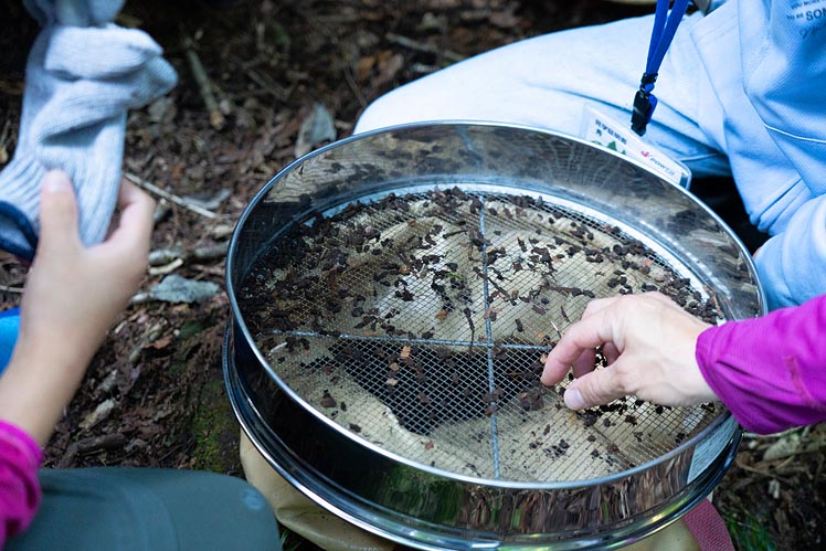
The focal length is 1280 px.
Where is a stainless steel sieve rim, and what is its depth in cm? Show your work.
Position in the image: (385, 452)
Opposite edges: (240, 222), (681, 452)
Span in pixels = √((681 − 240)² + (452 − 222)²) = 497 px
Actual span ≈ 30.3 cm
Depth = focal length × actual span / span in pixels = 1280 × 30.3 / 497 = 78.0 cm
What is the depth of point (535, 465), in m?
0.832
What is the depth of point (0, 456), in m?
0.690
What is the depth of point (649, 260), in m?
0.974
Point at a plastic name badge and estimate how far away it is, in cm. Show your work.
Position in the image: (632, 146)
Opposite edges: (583, 117), (690, 181)
Span in pixels = √((690 − 583)² + (181 − 117)²) = 125 px
Actual span ≈ 9.5 cm
Depth = focal length × actual span / span in pixels = 1280 × 9.5 / 125 = 97.3 cm
